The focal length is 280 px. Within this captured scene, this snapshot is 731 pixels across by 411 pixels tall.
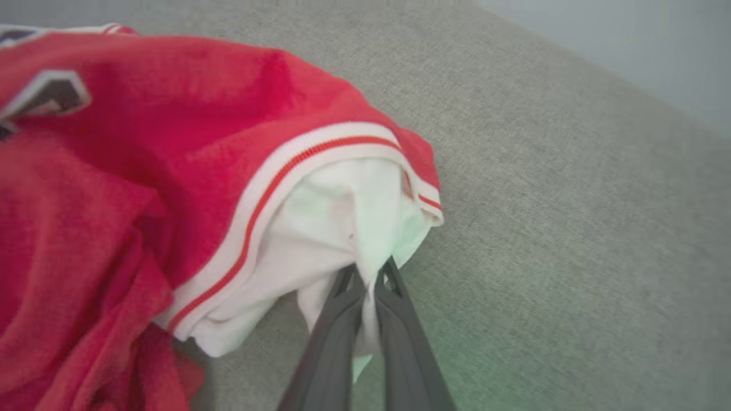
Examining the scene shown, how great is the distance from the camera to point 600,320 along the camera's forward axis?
123 mm

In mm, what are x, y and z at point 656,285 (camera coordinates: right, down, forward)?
(139, 38, 130)

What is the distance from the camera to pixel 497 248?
0.134m

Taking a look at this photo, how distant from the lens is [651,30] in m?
0.266

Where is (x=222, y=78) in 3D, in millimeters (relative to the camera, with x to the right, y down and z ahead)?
(-50, -44, 99)

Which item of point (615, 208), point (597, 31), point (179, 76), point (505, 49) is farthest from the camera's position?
point (597, 31)

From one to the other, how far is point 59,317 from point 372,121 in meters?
0.101

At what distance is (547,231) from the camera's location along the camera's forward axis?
13.8 cm

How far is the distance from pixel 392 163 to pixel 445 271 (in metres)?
0.066

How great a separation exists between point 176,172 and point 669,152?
0.262m

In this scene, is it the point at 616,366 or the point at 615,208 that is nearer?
the point at 616,366

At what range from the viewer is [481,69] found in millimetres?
183

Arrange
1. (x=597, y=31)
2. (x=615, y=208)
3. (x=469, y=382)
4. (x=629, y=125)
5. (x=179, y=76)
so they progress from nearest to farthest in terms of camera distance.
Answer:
(x=179, y=76), (x=469, y=382), (x=615, y=208), (x=629, y=125), (x=597, y=31)

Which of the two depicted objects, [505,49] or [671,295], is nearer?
[671,295]

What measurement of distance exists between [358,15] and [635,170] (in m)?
0.202

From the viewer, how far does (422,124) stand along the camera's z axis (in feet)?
0.529

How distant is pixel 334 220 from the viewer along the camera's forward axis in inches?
3.39

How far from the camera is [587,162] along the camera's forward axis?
0.156 meters

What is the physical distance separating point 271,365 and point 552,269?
0.132m

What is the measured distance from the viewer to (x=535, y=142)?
16.0 cm

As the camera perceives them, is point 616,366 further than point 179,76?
Yes

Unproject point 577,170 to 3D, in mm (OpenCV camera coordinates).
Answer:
(116, -19, 153)
